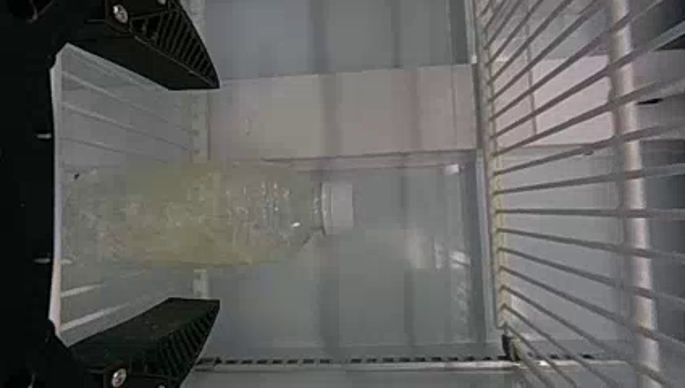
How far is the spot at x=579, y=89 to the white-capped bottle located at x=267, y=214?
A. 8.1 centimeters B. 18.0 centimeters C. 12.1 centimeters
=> B. 18.0 centimeters
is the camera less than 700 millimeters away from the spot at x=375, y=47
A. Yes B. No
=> A. Yes
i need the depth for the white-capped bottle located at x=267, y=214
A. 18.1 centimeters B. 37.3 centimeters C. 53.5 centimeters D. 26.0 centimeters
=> A. 18.1 centimeters
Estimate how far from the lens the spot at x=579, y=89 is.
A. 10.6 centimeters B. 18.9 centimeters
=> B. 18.9 centimeters
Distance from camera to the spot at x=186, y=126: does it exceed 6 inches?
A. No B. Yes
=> B. Yes
